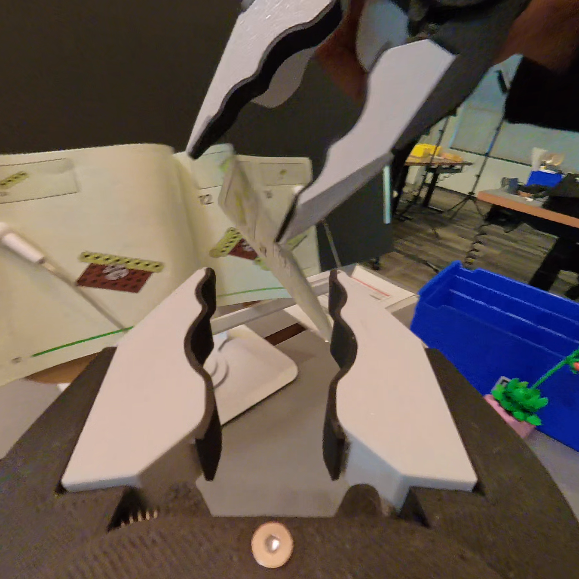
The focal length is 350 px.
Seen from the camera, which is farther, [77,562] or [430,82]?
[430,82]

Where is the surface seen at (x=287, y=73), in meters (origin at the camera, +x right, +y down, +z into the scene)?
(-0.001, -0.114, 0.191)

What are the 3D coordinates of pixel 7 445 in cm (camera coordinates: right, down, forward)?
(-22.9, 12.7, 26.5)

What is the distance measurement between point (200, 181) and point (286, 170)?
0.11 meters

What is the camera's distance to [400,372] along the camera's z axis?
8.5 centimetres

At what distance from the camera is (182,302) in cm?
10.9

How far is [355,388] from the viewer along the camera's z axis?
0.263ft

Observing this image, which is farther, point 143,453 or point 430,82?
point 430,82

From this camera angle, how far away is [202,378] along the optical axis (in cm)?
8.2

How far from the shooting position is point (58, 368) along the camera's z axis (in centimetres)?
17.6

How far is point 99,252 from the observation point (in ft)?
0.59

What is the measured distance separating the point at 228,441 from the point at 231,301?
5.88 inches

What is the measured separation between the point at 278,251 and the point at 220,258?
0.246 feet

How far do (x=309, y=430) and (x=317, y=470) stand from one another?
1.73 inches

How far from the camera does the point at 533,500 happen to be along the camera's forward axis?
0.194ft

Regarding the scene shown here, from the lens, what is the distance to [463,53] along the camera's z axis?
0.14 m

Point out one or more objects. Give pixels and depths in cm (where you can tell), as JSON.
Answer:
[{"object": "instruction booklet", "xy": [80, 236], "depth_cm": 17.4}, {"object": "white stand", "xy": [258, 369], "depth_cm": 40.2}, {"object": "blue bin", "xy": [535, 343]}, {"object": "green plant", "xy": [518, 401], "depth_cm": 33.9}]
